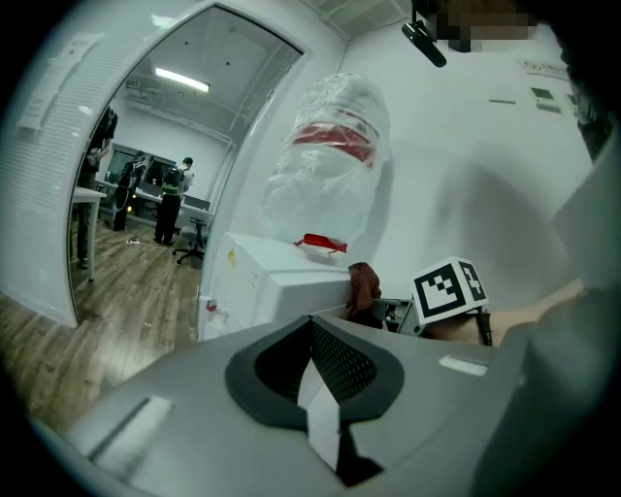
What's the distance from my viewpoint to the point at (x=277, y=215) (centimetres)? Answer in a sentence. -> Looking through the camera, the point at (x=277, y=215) is about 26.2 cm away.
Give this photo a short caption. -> Wrist-camera view beside an office doorway
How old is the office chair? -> I can't tell the chair's age from the photo.
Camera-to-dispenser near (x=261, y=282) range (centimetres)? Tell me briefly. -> The dispenser near (x=261, y=282) is at a depth of 16.6 cm.
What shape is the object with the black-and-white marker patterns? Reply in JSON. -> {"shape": "cube"}
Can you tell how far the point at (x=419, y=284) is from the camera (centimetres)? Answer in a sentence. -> The z-distance from the camera to the point at (x=419, y=284) is 16.5 cm.
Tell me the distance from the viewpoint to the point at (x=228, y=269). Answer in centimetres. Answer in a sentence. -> In camera coordinates, the point at (x=228, y=269) has a depth of 24.9 cm.
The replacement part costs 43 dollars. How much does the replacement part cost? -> The replacement part costs 43 dollars.
